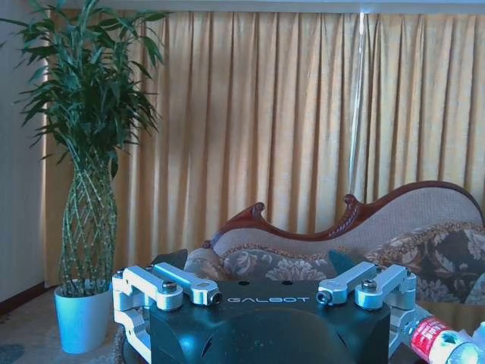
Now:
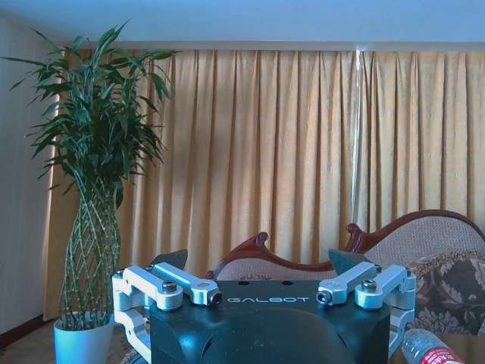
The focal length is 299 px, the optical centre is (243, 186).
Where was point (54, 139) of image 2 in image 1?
[44, 107]
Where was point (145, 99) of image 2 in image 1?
[138, 65]
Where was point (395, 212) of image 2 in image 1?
[393, 183]
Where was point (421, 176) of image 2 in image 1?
[420, 147]
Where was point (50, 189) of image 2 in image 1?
[43, 159]
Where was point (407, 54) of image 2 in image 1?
[413, 16]
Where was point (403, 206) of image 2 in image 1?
[401, 177]
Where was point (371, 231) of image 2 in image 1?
[368, 202]
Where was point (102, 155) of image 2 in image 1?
[95, 123]
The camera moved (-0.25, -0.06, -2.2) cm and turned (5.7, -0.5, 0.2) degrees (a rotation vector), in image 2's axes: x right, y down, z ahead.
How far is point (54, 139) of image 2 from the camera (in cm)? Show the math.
In image 1: (44, 107)
Lens distortion: small
With the camera's turn undone = (44, 107) rotated by (-5.7, 0.5, -0.2) degrees = (52, 139)
Shift in x = 52 - 54 = -2 px, too small to triangulate
Depth: about 177.7 cm
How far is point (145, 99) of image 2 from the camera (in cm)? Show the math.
In image 1: (138, 65)
Lens distortion: small
With the camera's turn undone = (138, 65) rotated by (-5.7, 0.5, -0.2) degrees = (144, 99)
Shift in x = 144 - 145 = -1 px, too small to triangulate
Depth: about 200.9 cm
